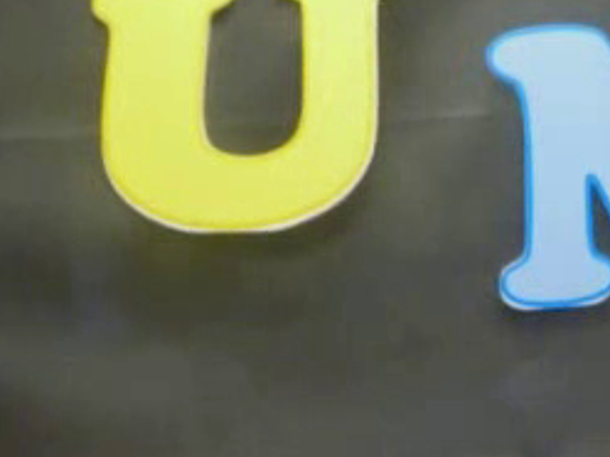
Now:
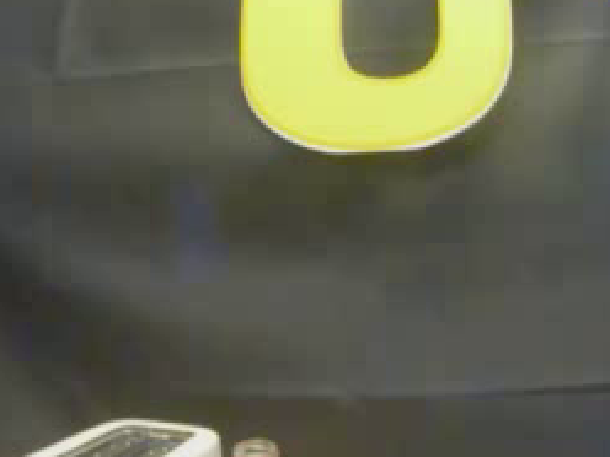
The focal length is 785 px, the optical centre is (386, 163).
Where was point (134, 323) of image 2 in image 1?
[0, 394]
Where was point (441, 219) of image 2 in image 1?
[306, 301]
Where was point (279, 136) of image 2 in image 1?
[138, 212]
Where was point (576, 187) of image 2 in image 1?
[446, 270]
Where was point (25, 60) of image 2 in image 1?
out of view
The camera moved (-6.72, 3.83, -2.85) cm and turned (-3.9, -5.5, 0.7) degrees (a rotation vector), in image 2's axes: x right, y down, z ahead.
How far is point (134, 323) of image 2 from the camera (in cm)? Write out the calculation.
Same point in image 1: (0, 394)
Lens distortion: too large to triangulate
Depth by eye ≈ 87.0 cm
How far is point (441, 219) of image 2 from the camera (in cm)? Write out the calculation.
Same point in image 1: (306, 301)
Lens distortion: too large to triangulate
Depth by eye ≈ 82.8 cm
